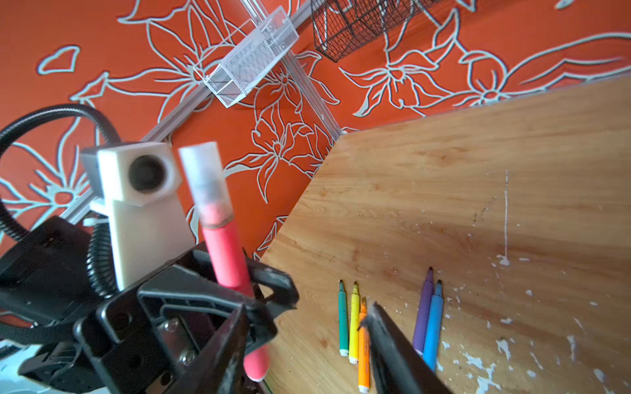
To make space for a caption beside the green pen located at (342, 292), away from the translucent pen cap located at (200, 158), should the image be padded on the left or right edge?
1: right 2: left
1
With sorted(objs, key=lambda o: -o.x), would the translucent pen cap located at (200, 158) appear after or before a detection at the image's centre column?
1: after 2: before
1
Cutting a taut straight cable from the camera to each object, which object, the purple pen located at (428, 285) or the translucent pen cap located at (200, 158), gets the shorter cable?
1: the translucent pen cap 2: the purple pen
1
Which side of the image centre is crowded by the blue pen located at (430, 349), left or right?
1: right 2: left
1
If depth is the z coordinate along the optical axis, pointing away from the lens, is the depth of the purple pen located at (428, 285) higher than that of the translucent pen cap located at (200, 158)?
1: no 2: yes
2
